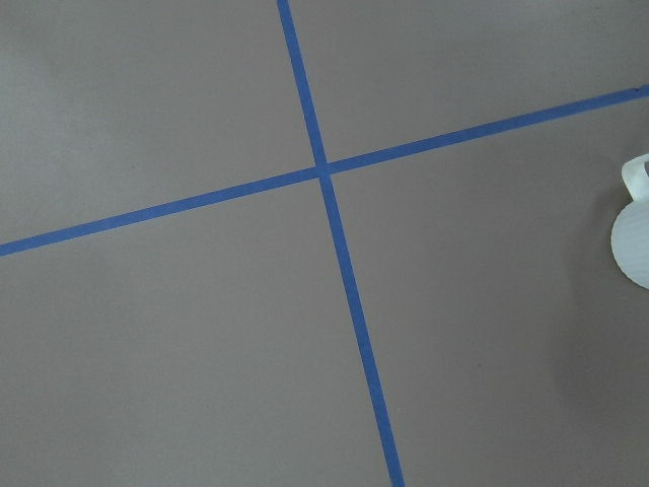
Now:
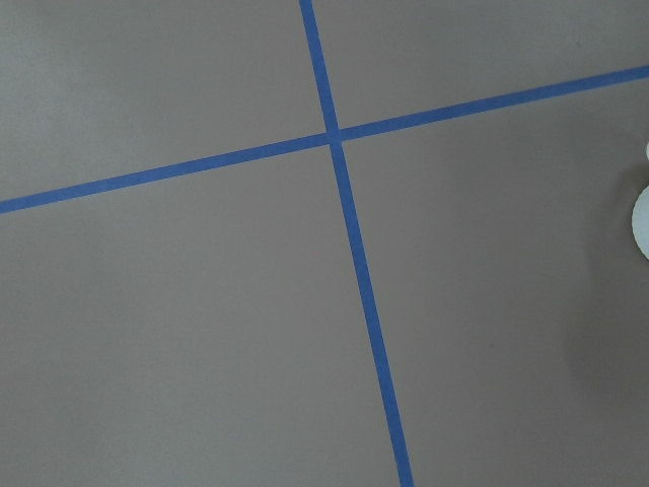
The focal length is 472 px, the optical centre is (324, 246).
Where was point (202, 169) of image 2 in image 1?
[199, 205]
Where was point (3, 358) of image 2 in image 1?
[16, 390]
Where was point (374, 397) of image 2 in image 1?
[369, 418]
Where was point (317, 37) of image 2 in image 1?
[304, 77]
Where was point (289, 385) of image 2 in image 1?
[287, 409]
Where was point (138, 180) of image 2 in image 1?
[139, 217]
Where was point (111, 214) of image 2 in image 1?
[115, 250]
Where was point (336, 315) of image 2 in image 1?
[329, 340]
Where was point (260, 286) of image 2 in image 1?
[256, 315]
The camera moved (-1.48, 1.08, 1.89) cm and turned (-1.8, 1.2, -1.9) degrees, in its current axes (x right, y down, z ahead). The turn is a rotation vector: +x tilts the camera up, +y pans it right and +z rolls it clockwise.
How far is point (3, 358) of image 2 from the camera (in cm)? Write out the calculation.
Match in image 1: (16, 390)
Lens distortion: small
Without the rotation = (16, 390) rotated by (1.8, -1.2, 1.9) degrees = (0, 365)
Disparity in y = 365 - 358 = 7 px, too small to triangulate
Estimated depth ≈ 37.4 cm
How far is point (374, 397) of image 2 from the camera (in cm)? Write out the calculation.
Match in image 1: (369, 418)
Lens distortion: small
Without the rotation = (369, 418) rotated by (1.8, -1.2, 1.9) degrees = (353, 402)
Disparity in x = 353 - 374 = -21 px
Pixels from centre = 353 - 324 = 29 px
Depth = (focal length · move right - pixels from centre · move ahead) / disparity = (472 · (-1.48) - 29 · 1.89) / (-21) = (-698.56 - 54.81) / (-21) = -753.37 / (-21) = 35.9 cm
